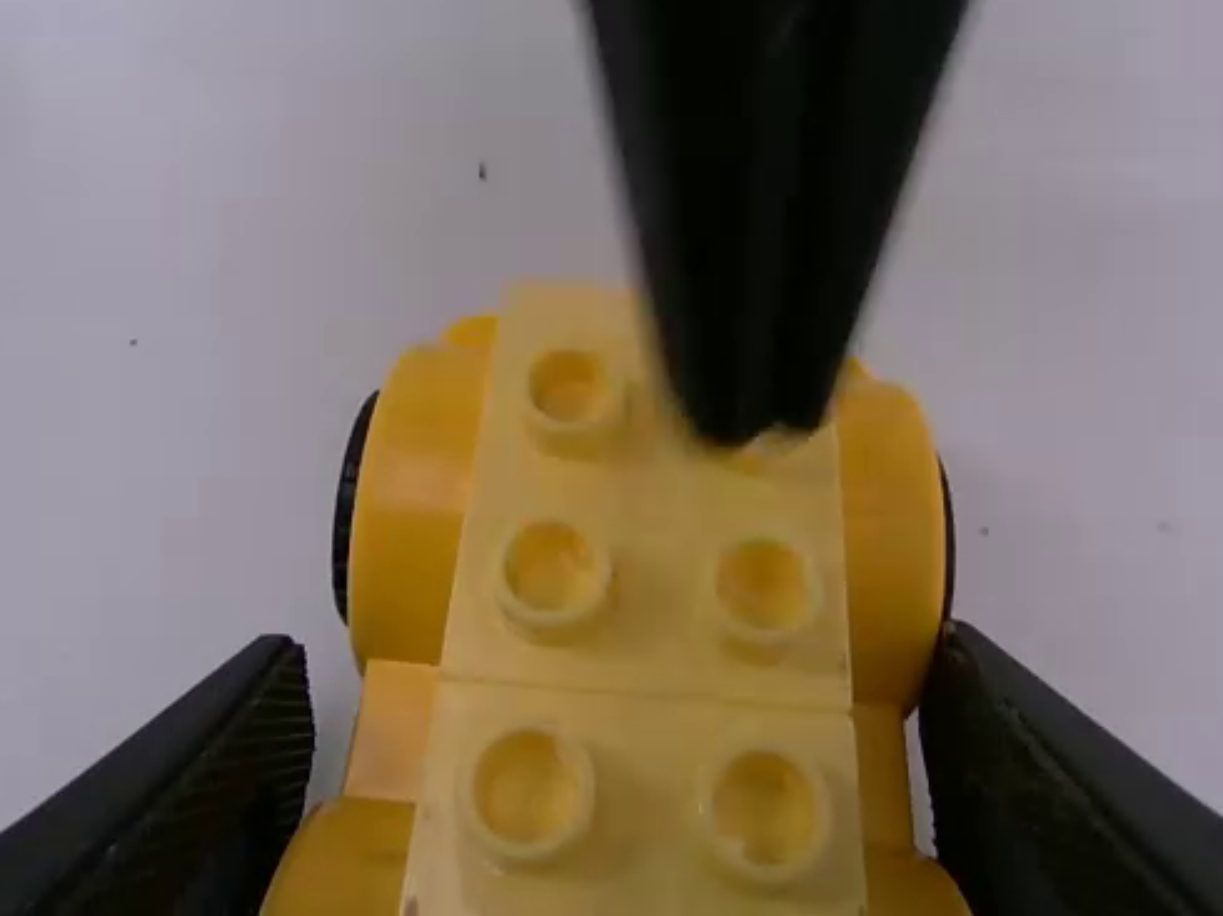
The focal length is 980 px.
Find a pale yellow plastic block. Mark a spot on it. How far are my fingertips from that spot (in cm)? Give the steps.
Where the fingertips would meet: pixel (609, 687), depth ≈ 9.5 cm
Pale yellow plastic block: pixel (635, 560), depth ≈ 7.6 cm
Ahead = object depth - fingertip depth = 7.6 - 9.5 = -1.9 cm
Right of the fingertips ≈ 0.2 cm
Down from the fingertips ≈ -1.7 cm
Total distance = √(ahead² + right² + down²) = √((-1.9)² + 0.2² + (-1.7)²) = 2.6 cm
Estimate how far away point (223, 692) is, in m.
0.078
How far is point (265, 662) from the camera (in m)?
0.085
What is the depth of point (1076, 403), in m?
0.134
